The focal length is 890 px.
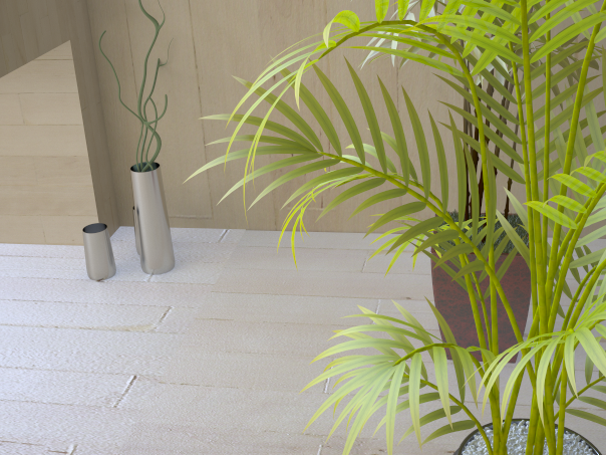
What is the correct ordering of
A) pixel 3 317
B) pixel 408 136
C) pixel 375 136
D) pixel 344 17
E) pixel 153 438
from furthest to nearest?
pixel 408 136
pixel 3 317
pixel 153 438
pixel 375 136
pixel 344 17

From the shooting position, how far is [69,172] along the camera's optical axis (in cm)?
245

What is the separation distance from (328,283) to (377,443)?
0.63m

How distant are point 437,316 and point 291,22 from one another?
46.7 inches

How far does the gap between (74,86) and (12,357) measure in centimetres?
73

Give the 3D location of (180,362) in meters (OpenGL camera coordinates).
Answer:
(-0.27, -0.29, -1.97)

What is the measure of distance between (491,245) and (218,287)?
1239mm

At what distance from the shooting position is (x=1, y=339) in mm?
2105

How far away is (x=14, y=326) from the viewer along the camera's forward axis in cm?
216

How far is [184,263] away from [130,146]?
39 centimetres

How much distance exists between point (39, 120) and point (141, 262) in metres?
0.48

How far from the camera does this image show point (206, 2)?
2309 millimetres

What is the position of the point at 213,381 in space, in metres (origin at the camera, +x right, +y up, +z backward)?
(-0.19, -0.32, -1.90)

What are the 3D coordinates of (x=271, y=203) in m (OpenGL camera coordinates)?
(-0.09, 0.07, -2.53)

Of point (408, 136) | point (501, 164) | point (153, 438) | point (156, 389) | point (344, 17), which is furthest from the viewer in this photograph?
point (408, 136)

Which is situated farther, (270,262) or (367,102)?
(270,262)

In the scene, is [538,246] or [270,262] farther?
[270,262]

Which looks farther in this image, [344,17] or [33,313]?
[33,313]

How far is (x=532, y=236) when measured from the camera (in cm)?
124

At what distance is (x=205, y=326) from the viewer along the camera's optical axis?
2100 mm

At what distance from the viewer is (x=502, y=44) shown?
100 cm

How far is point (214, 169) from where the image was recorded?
98.9 inches

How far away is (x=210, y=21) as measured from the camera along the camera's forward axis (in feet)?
7.64
